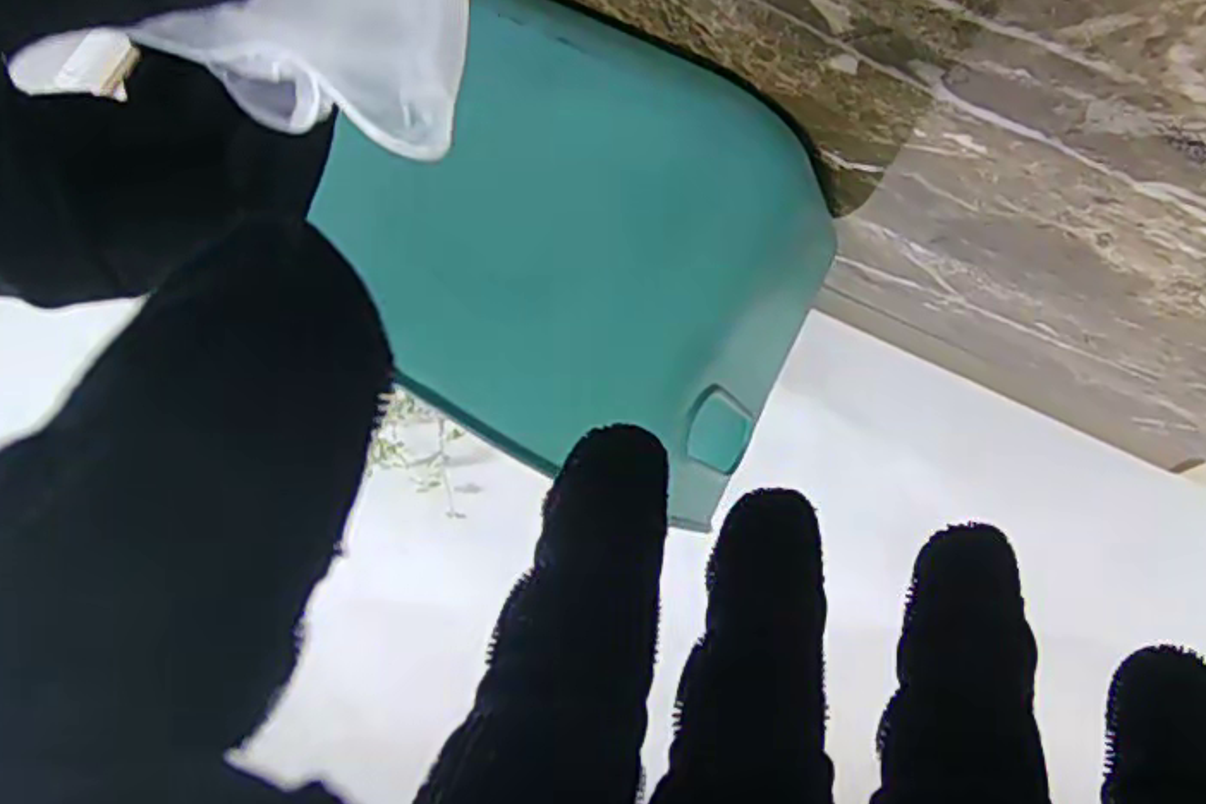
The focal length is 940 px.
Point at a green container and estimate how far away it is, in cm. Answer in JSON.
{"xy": [590, 260], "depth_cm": 31.7}
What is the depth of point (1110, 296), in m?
0.339
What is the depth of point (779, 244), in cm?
34.8
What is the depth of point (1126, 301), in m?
0.334
